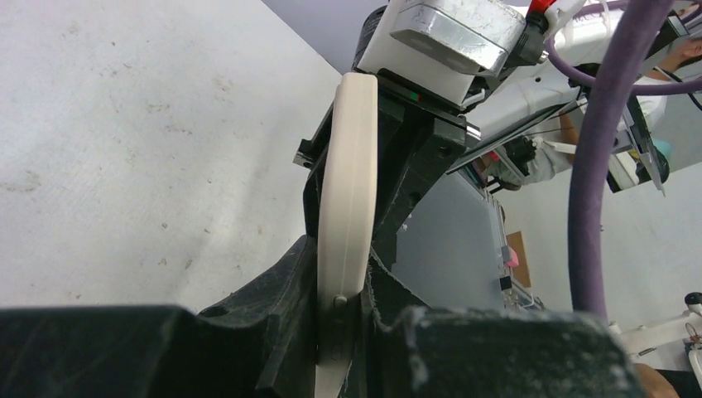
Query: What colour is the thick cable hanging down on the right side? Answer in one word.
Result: Purple
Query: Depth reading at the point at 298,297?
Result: 8.6 cm.
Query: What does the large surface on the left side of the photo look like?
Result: It is a flat, whitish surface with scattered smudges and specks.
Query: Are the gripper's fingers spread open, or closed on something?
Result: Closed on a long, pale object
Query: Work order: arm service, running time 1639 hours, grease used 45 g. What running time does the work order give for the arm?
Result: The work order gives a running time of 1639 hours.
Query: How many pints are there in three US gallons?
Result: There are 24 US pints in three US gallons.
